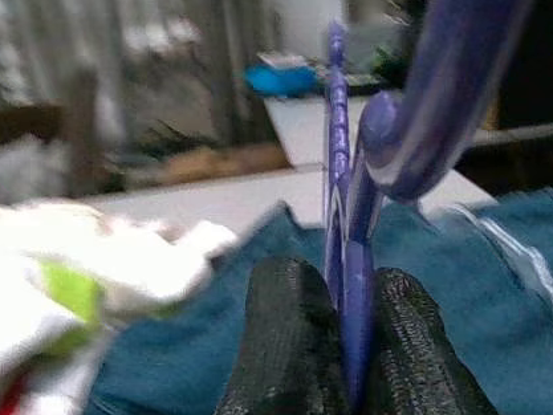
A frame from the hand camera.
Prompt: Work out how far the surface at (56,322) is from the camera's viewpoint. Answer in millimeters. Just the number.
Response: 329

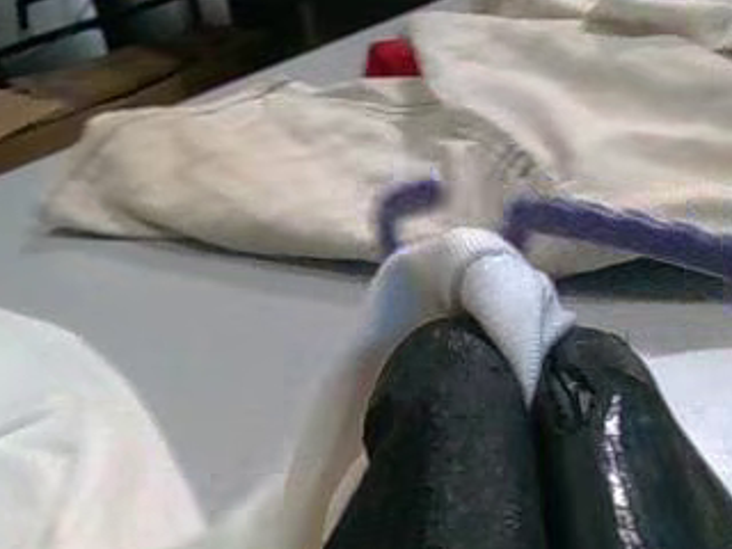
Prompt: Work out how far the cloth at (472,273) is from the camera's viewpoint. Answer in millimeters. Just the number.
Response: 93

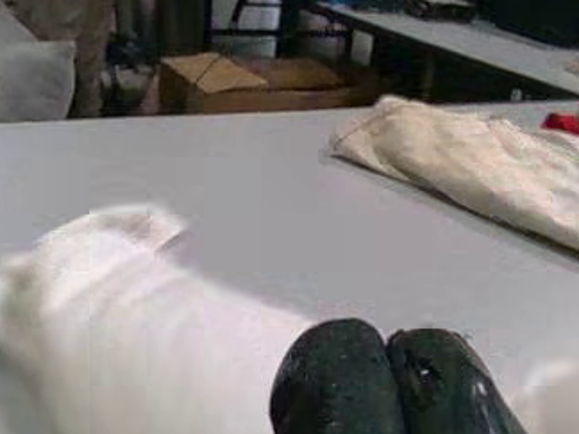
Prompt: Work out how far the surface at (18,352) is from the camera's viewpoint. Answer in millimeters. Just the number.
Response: 380

